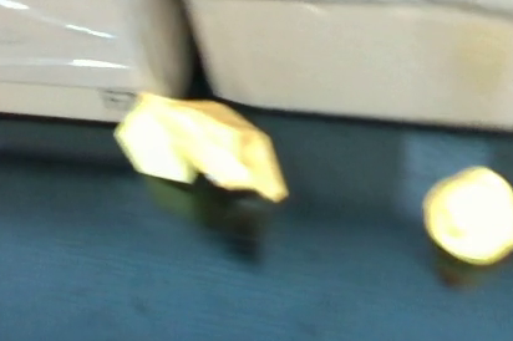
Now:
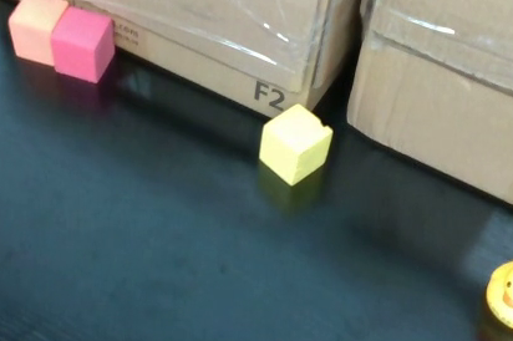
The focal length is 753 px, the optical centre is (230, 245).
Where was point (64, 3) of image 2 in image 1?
out of view
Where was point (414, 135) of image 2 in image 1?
[291, 84]
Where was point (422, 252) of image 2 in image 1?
[343, 208]
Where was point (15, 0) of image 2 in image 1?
out of view
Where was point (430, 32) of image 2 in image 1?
out of view
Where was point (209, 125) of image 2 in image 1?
[72, 155]
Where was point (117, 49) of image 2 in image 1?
out of view
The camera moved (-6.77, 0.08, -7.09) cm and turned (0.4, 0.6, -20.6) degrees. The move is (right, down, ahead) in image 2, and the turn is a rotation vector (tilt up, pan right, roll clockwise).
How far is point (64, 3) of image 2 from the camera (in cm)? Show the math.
Match in image 1: out of view, so can't triangulate
Depth ≈ 58.5 cm
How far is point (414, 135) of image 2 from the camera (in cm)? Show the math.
Match in image 1: (291, 84)
Lens distortion: small
Corrected for the turn = (291, 84) rotated by (-0.4, -0.6, 20.6) degrees = (335, 120)
Disparity in x = 335 - 414 = -79 px
Pixels from centre = 335 - 230 = 105 px
Depth = (focal length · move right - pixels from centre · move ahead) / disparity = (753 · (-6.77) - 105 · (-7.09)) / (-79) = (-5097.81 - (-744.45)) / (-79) = -4353.36 / (-79) = 55.1 cm
